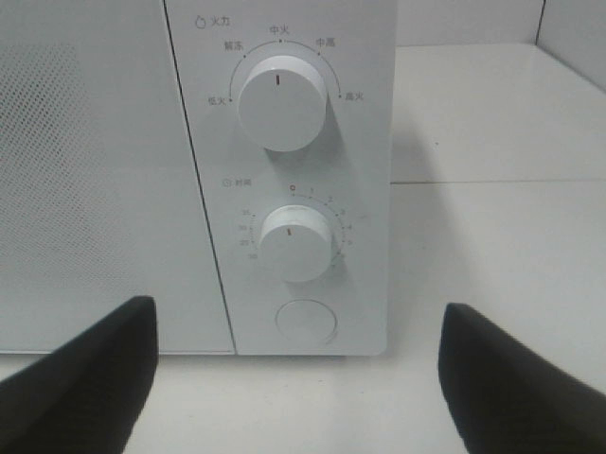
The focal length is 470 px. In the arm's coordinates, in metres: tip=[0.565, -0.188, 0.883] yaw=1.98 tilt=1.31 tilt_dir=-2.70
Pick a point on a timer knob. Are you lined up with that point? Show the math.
Timer knob: at (295, 239)
Going straight down, the gripper lands: below the image
Error right in the image ≈ -0.007 m
Error up in the image ≈ 0.096 m
Image right, in the arm's axes = (cos(yaw), sin(yaw)) = (cos(1.98), sin(1.98)) = (-0.398, 0.917)
Image up, in the arm's axes = (-sin(yaw), cos(yaw)) = (-0.917, -0.398)
Move = error right · image right + error up · image up = -0.007 · (-0.398, 0.917) + 0.096 · (-0.917, -0.398) = (-0.085, -0.045) m
Target = tip + move = (0.565, -0.188) + (-0.085, -0.045) = (0.480, -0.233) m
Length of the move = √((-0.085)² + (-0.045)²) = 0.096 m
Lined up (within 0.02 m)? 0.096 ≥ 0.02, so no
